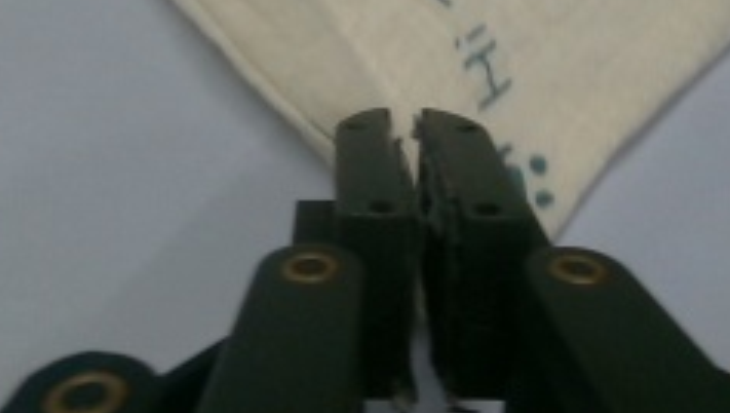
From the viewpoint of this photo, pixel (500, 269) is 82 millimetres away.
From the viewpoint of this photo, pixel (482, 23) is 123 millimetres away.
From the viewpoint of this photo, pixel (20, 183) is 111 millimetres away.
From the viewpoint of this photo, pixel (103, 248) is 109 millimetres away.
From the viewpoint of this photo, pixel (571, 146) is 126 millimetres away.
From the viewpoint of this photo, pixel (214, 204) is 114 millimetres away.
